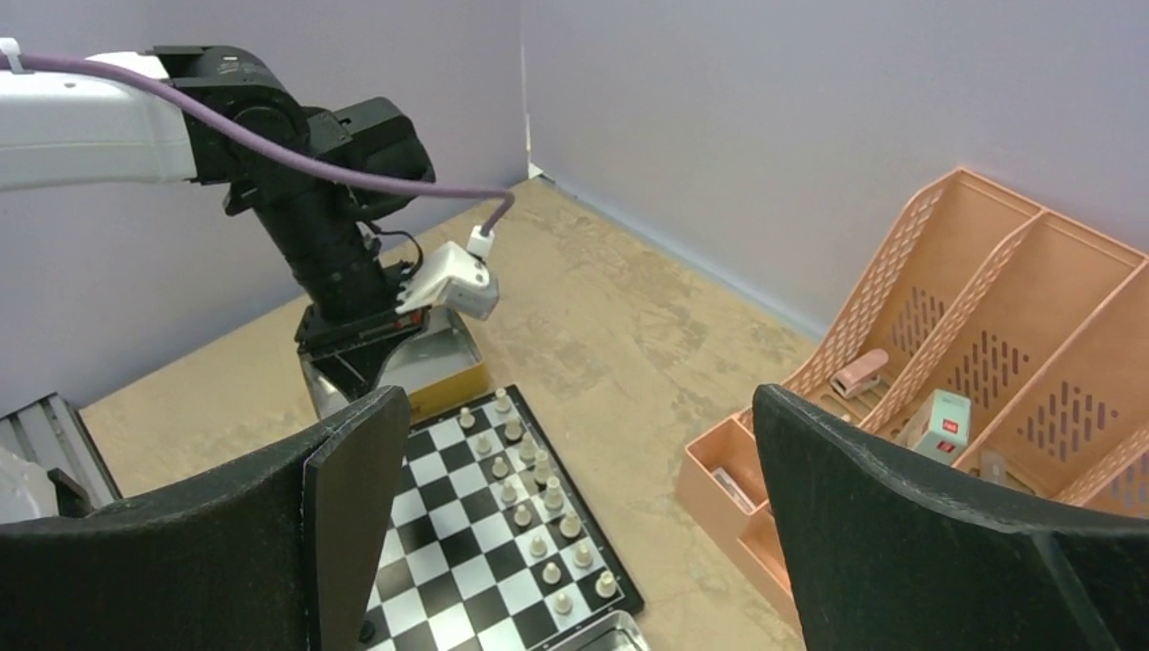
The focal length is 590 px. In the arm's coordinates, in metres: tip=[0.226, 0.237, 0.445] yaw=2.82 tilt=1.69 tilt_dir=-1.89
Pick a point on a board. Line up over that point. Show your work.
Board: pixel (461, 596)
Spot straight below the gripper: below the image
Error right in the image ≈ -0.105 m
Error up in the image ≈ 0.113 m
Image right, in the arm's axes = (cos(yaw), sin(yaw)) = (cos(2.82), sin(2.82)) = (-0.949, 0.316)
Image up, in the arm's axes = (-sin(yaw), cos(yaw)) = (-0.316, -0.949)
Move = error right · image right + error up · image up = -0.105 · (-0.949, 0.316) + 0.113 · (-0.316, -0.949) = (0.064, -0.140) m
Target = tip + move = (0.226, 0.237) + (0.064, -0.140) = (0.290, 0.097) m
Distance to move = √(0.064² + (-0.140)²) = 0.154 m
Lined up already (within 0.02 m)? 0.154 ≥ 0.02, so no
